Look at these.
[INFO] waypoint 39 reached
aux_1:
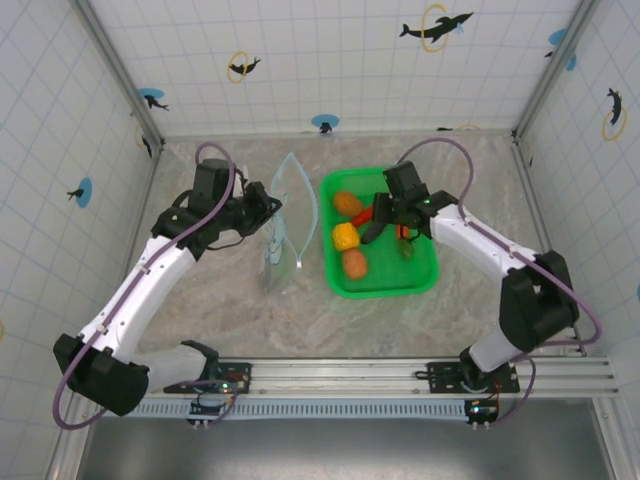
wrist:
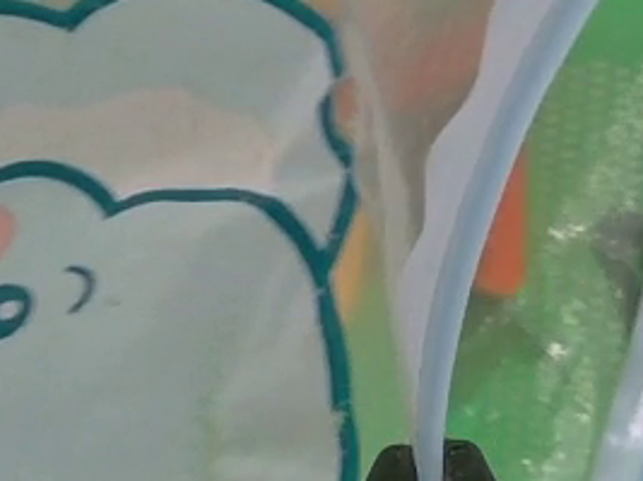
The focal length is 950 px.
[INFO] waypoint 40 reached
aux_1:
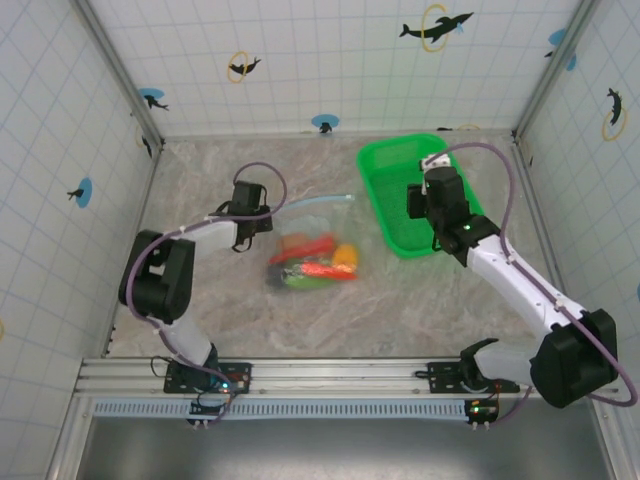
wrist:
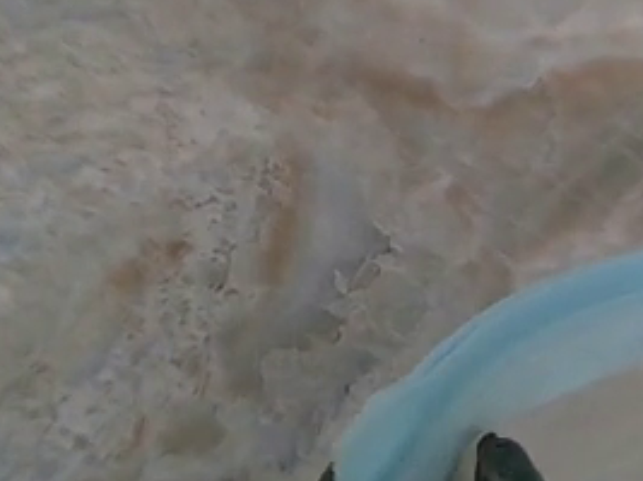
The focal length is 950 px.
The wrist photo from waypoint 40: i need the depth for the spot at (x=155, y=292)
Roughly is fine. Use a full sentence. The spot at (x=155, y=292) sits 14 centimeters from the camera.
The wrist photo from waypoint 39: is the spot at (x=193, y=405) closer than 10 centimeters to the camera no
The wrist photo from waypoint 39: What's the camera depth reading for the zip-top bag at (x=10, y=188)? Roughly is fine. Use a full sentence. Measured from the camera, the zip-top bag at (x=10, y=188) is 30 centimeters away.
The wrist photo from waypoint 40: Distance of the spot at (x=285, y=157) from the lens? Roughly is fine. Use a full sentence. The spot at (x=285, y=157) has a depth from the camera of 14 centimeters.
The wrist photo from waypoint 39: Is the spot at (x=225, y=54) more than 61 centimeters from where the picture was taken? no
